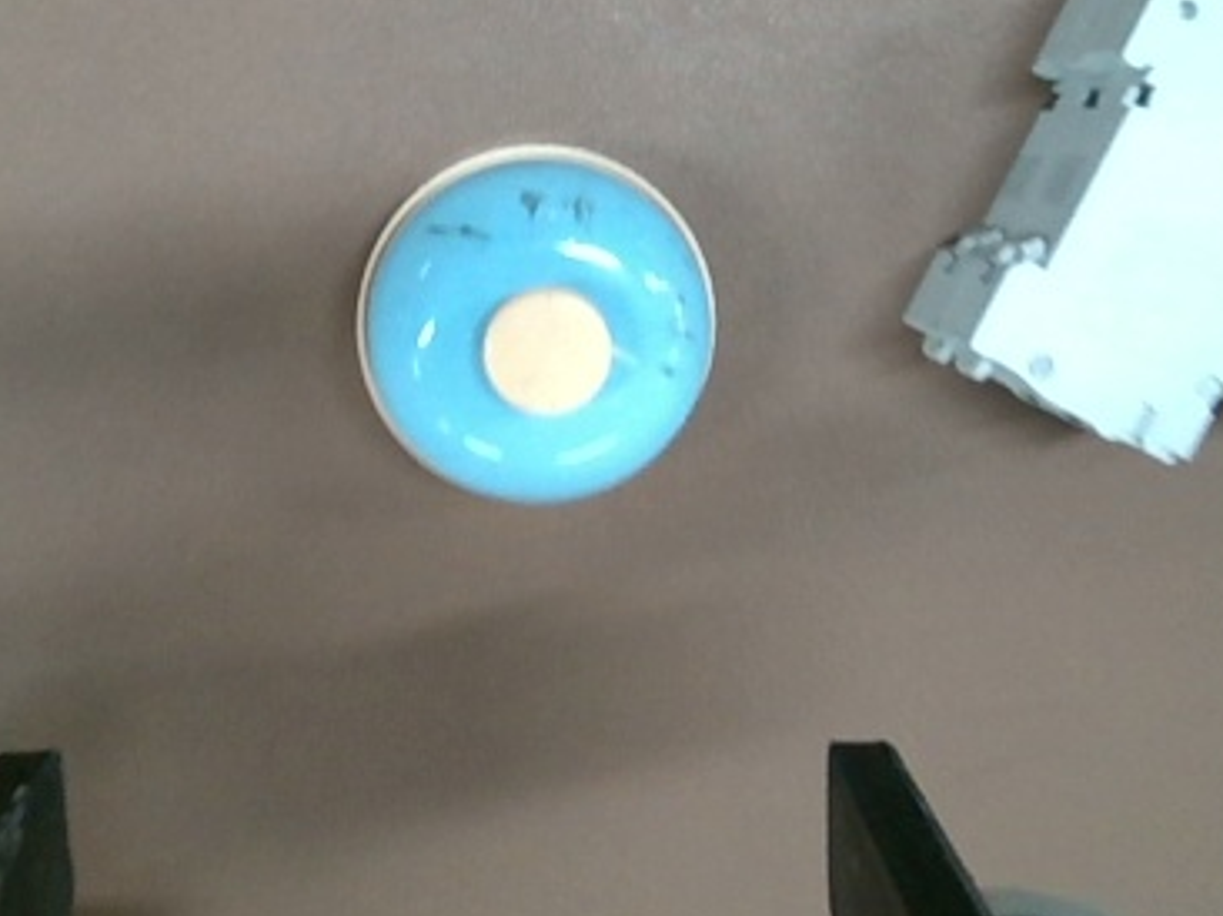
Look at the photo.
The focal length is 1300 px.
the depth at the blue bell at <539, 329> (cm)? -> 20.0 centimetres
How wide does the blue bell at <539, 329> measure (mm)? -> 59 millimetres
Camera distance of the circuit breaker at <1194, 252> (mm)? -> 210 millimetres
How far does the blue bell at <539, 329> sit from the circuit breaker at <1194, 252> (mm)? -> 108 millimetres
